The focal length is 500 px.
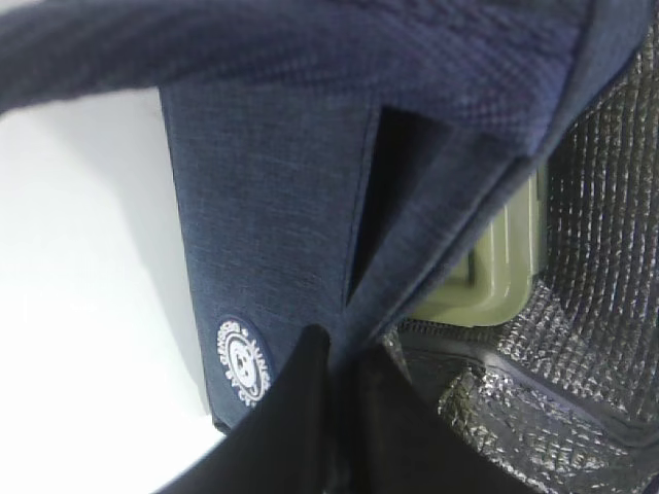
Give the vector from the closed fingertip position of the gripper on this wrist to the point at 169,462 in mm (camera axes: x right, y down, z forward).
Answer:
(-78, 78, 121)

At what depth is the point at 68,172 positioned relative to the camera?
0.189m

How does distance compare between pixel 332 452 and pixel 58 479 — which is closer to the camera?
pixel 332 452

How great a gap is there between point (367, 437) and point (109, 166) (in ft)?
0.532

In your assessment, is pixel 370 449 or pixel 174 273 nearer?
pixel 370 449

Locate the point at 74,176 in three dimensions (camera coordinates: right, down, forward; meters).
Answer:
(-0.095, -0.020, 0.190)

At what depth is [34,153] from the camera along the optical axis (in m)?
0.180

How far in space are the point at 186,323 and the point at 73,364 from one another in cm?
4.8

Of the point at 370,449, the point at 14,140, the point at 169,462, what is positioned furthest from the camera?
the point at 169,462

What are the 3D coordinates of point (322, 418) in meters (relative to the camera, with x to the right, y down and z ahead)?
(-0.001, 0.031, 0.084)

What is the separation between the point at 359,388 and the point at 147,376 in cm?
16.2

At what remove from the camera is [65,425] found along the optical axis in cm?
20.5

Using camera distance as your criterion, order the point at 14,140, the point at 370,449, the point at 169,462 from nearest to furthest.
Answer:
the point at 370,449 < the point at 14,140 < the point at 169,462

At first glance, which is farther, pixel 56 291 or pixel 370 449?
pixel 56 291

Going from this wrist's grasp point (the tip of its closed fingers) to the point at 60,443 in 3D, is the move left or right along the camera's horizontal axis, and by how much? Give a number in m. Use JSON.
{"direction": "left", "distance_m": 0.111}

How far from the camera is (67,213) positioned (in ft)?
0.628

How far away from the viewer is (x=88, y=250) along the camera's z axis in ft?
0.650

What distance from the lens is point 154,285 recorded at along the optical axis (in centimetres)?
21.7

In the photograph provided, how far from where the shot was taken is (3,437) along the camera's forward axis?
0.631ft

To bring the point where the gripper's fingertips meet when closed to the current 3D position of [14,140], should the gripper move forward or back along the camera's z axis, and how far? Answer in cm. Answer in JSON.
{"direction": "forward", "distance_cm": 5.5}

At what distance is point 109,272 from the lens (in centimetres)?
20.5

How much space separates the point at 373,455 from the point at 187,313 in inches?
6.94

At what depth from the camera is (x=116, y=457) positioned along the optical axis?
8.75 inches

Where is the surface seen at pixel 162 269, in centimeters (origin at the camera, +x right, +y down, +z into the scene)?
(-7.2, 1.6, 21.8)

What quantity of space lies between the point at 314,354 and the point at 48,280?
137mm

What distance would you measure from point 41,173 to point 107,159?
2.3 cm

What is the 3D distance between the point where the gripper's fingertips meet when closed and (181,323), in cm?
13.0
